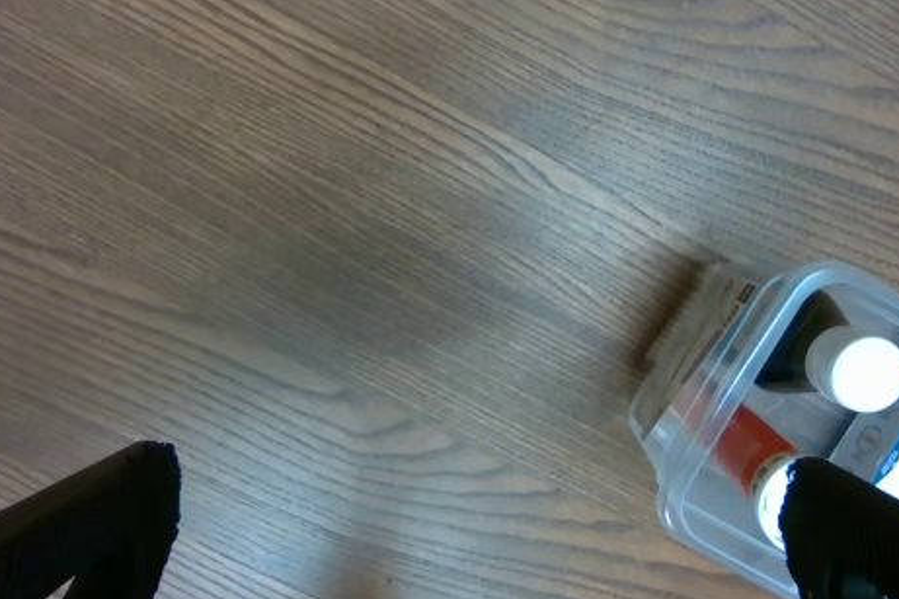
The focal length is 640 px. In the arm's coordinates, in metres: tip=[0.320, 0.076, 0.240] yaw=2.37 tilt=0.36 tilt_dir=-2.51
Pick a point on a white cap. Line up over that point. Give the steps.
White cap: pixel (855, 361)
Spot straight below the gripper: (449, 270)
Offset right in the picture ≈ 0.150 m
Offset up in the picture ≈ -0.020 m
Picture right, in the arm's axes = (cos(yaw), sin(yaw)) = (cos(2.37), sin(2.37)) = (-0.717, 0.697)
Picture up, in the arm's axes = (-sin(yaw), cos(yaw)) = (-0.697, -0.717)
Move = offset right × picture right + offset up × picture up = 0.150 × (-0.717, 0.697) + (-0.020) × (-0.697, -0.717) = (-0.094, 0.119) m
Target = tip + move = (0.320, 0.076) + (-0.094, 0.119) = (0.226, 0.195) m
Length of the move = √((-0.094)² + 0.119²) = 0.152 m
Lined up before the move (within 0.02 m)? 0.152 ≥ 0.02, so no
